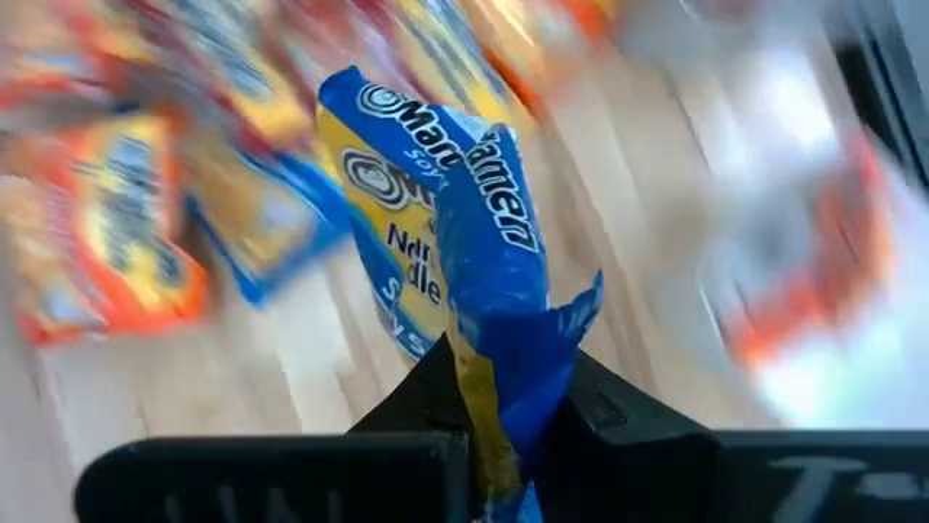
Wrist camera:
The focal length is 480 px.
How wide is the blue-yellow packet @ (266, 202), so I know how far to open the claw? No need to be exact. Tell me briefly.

7 cm

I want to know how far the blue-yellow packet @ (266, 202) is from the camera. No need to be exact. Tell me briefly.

It's roughly 26 cm from the lens.

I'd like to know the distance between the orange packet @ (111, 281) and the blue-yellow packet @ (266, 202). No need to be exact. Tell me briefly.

The distance is about 10 cm.

